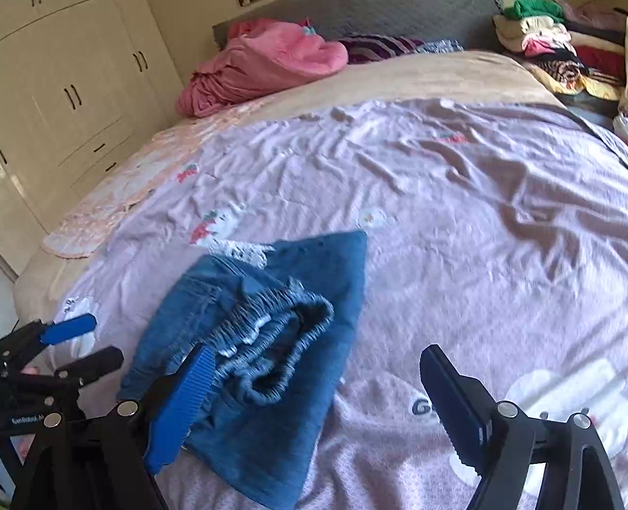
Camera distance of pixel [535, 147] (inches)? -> Roughly 13.3in from the viewpoint.
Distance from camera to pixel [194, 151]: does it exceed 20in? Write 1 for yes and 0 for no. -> 1
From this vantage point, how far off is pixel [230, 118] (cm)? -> Pixel [230, 118] sits about 104.5cm away.
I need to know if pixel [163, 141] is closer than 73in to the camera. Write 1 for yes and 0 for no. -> 1
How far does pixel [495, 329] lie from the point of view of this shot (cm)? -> It's about 18.1cm away.
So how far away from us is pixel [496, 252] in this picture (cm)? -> 23.6cm or so.
